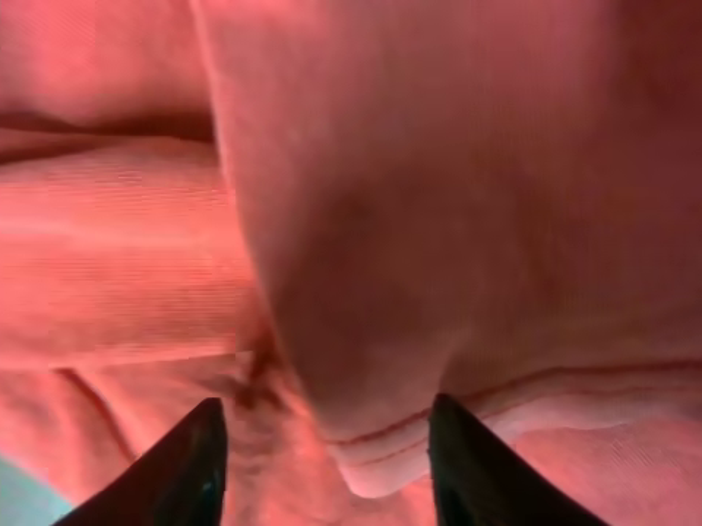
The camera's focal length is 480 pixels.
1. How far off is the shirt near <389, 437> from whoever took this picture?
Looking through the camera, the shirt near <389, 437> is about 11.5 centimetres away.
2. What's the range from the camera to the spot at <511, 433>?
From where the picture was taken, the spot at <511, 433> is about 11.8 centimetres away.
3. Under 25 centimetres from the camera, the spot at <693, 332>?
yes
